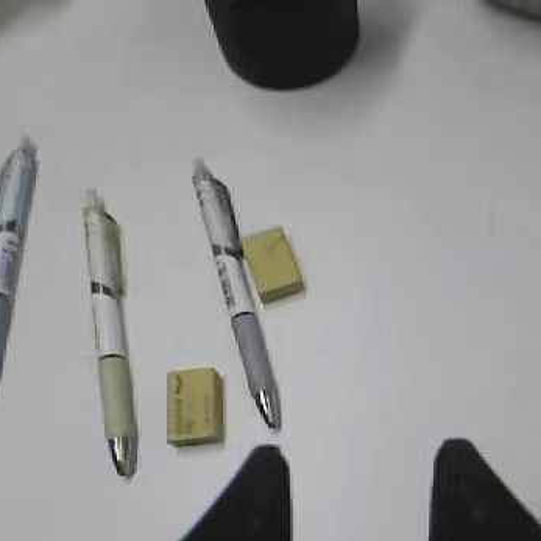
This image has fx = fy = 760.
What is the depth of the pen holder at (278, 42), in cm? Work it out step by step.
Real span ≈ 6.8 cm
Edges: (220, 44), (354, 44)
Span in the image = 354 − 220 = 134 px
Depth = focal length × real span / span in the image = 760 × 6.8 / 134 = 38.6 cm
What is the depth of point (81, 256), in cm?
36.3
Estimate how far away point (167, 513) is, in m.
0.312
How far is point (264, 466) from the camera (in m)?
0.107
